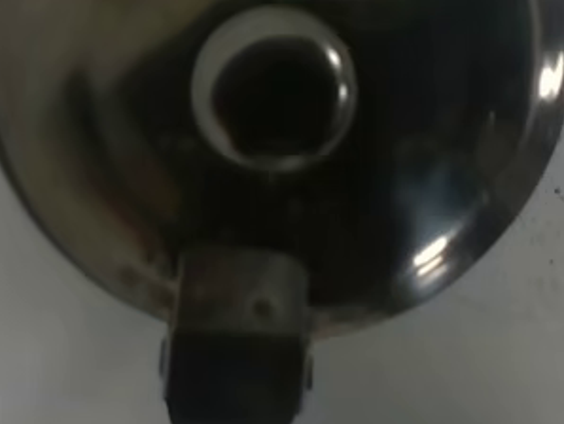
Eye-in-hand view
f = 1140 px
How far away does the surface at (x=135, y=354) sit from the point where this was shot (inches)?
9.6 inches
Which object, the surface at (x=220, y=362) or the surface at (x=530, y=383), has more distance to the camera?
The surface at (x=530, y=383)
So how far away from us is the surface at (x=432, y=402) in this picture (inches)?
9.7 inches
